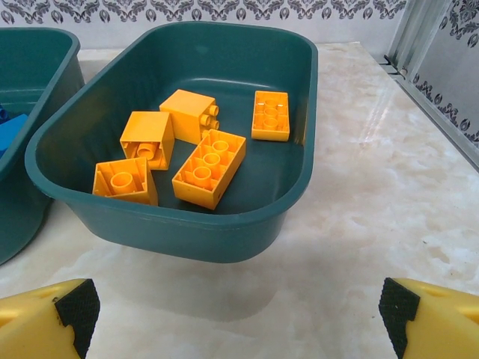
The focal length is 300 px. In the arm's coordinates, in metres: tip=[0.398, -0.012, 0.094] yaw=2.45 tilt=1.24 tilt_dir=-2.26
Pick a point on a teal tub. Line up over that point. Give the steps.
Teal tub: at (172, 217)
Where the gripper would land: below the image
Gap right in the image ≈ -0.031 m
Gap up in the image ≈ 0.044 m
Image right, in the arm's axes = (cos(yaw), sin(yaw)) = (cos(2.45), sin(2.45)) = (-0.770, 0.638)
Image up, in the arm's axes = (-sin(yaw), cos(yaw)) = (-0.638, -0.770)
Move = gap right × image right + gap up × image up = -0.031 × (-0.770, 0.638) + 0.044 × (-0.638, -0.770) = (-0.004, -0.054) m
New position = tip + move = (0.398, -0.012) + (-0.004, -0.054) = (0.394, -0.066) m
Distance to move = √((-0.004)² + (-0.054)²) = 0.054 m
Lined up before moving (within 0.02 m)? 0.054 ≥ 0.02, so no
